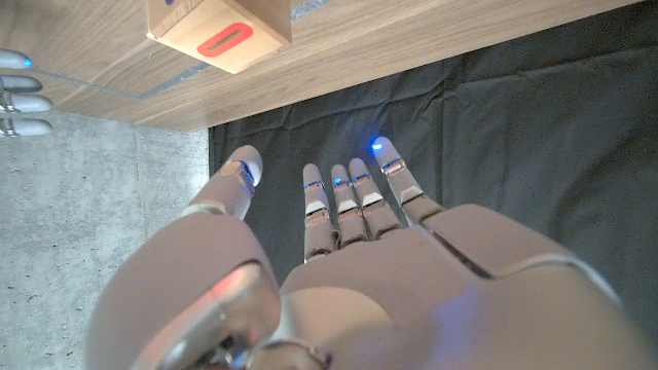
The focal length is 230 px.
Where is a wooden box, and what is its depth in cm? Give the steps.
Location: (224, 31)
Edge pixels: (148, 36), (291, 36)
Size in pixels = 291 - 148 = 143 px
Real size: about 12.0 cm
Depth = focal length * real size / size in pixels = 230 * 12.0 / 143 = 19.3 cm
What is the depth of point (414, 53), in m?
0.435
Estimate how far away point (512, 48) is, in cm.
44.7
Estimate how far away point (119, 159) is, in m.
0.544
